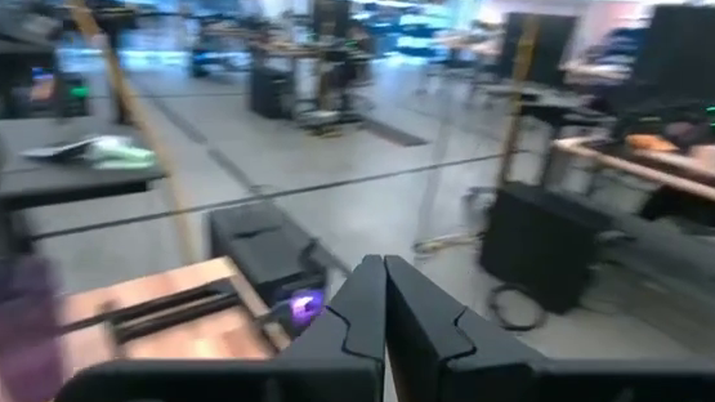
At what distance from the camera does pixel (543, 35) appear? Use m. 2.7 meters
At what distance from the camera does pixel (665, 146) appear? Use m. 2.5 meters
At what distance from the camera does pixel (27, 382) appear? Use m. 0.5 meters
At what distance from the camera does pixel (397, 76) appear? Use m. 6.2 meters
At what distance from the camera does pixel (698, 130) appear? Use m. 2.4 meters
